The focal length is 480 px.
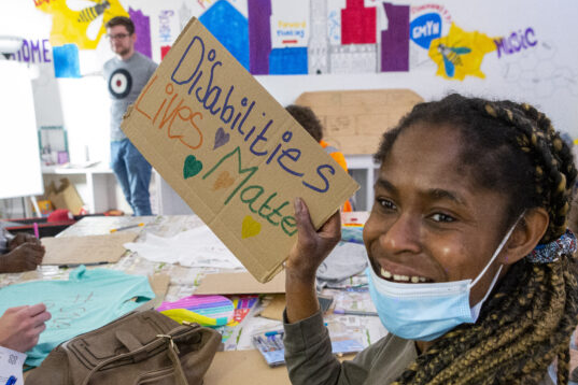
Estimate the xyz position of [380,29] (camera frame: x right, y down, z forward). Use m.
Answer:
(0.87, -1.54, 4.60)

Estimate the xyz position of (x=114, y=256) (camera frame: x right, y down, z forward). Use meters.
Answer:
(-0.73, 0.27, 2.02)

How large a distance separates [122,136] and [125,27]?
0.91 m

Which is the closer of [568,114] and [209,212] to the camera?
[209,212]

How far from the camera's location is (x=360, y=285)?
5.61 feet

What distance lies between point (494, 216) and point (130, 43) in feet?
13.3

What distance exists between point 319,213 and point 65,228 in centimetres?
236

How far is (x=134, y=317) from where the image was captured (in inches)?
47.9

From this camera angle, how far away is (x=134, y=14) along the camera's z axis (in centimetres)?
468

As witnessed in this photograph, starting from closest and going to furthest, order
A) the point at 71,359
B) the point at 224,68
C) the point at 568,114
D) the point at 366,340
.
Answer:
the point at 224,68, the point at 71,359, the point at 366,340, the point at 568,114

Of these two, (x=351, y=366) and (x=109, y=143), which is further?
(x=109, y=143)

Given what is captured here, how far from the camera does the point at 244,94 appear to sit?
2.81 ft

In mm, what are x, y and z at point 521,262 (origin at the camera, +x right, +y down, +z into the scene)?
(335, 102, 692)

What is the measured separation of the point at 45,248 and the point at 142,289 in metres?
0.76

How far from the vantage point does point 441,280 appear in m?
0.67

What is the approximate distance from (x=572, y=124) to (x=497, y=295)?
4.69 meters

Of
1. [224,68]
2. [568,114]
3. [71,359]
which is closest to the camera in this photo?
[224,68]

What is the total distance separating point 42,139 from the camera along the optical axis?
16.2ft

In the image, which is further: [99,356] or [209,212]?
[99,356]

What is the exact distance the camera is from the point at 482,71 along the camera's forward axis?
459cm

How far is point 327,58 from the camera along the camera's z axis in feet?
15.3

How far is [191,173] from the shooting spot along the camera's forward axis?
2.96ft

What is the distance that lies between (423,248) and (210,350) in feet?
2.17
